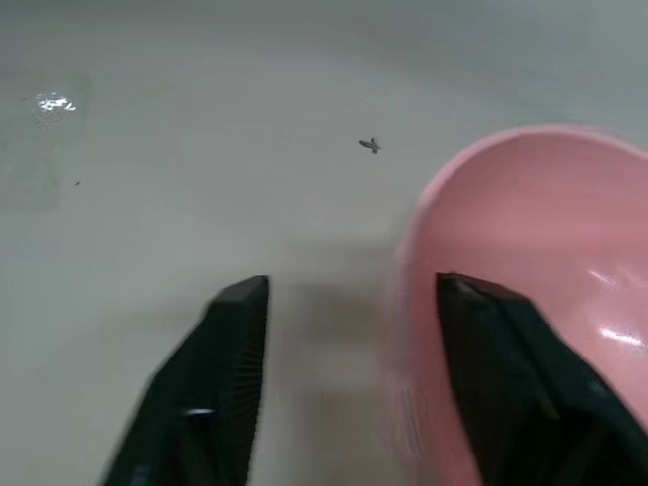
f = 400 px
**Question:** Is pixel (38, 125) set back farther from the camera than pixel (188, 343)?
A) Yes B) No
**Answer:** A

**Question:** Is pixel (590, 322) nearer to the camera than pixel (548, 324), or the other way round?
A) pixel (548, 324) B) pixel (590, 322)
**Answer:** A

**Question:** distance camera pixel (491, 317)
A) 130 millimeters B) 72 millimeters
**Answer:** B

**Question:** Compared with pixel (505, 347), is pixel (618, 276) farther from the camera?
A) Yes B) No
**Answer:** A

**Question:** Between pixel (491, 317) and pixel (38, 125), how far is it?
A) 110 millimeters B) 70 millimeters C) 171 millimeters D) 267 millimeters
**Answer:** C

